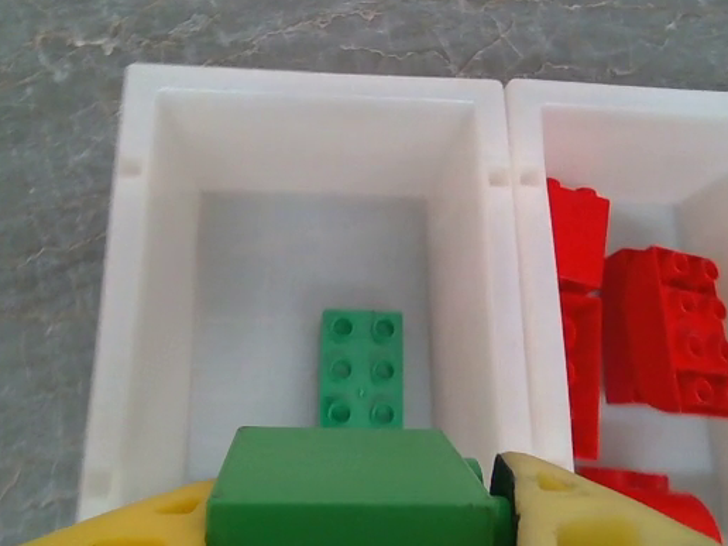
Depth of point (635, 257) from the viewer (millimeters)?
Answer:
About 225 mm.
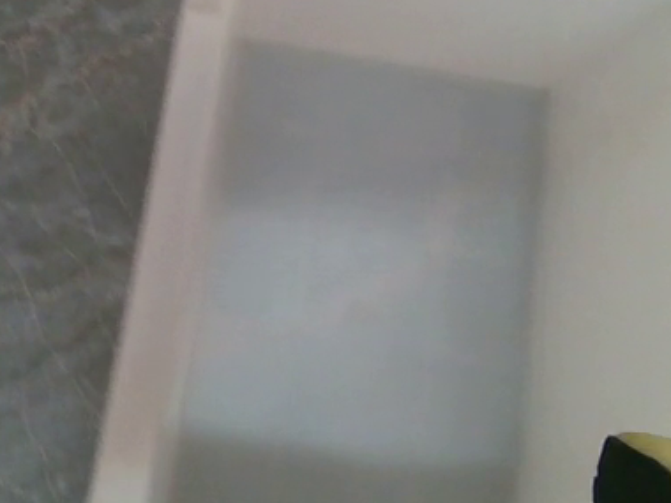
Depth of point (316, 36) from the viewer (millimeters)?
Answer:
About 208 mm.
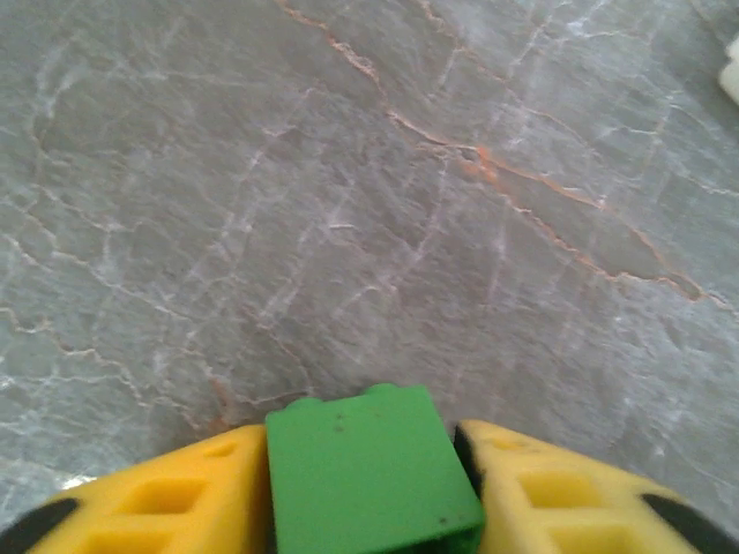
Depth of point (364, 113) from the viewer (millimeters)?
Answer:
About 113 mm.
